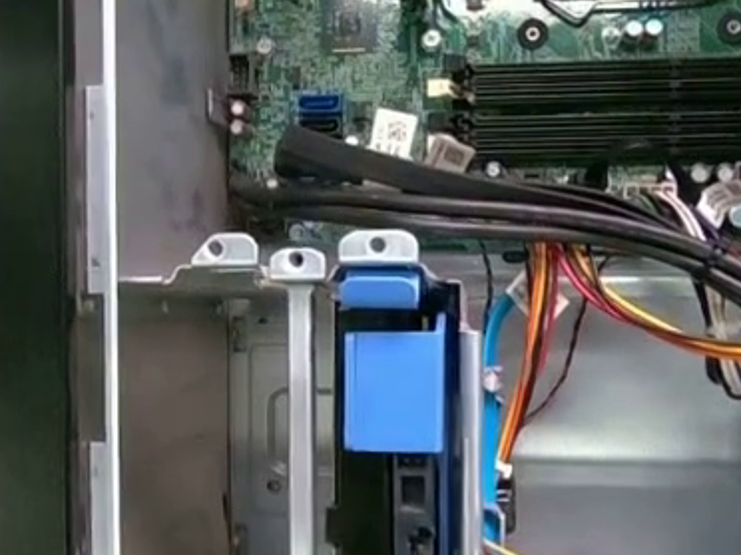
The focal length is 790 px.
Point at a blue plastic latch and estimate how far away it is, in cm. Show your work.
Position in the image: (393, 369)
Edge pixels: (394, 451), (396, 332)
Size in the image = √((396 - 394)² + (451 - 332)²) = 119 px
Real size ≈ 2.6 cm
Depth = focal length · real size / size in the image = 790 · 2.6 / 119 = 17.3 cm
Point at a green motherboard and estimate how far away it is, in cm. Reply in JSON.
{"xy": [317, 22], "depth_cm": 31.7}
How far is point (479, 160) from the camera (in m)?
0.306
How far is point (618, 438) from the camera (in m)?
0.326
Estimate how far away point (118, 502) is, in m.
0.172
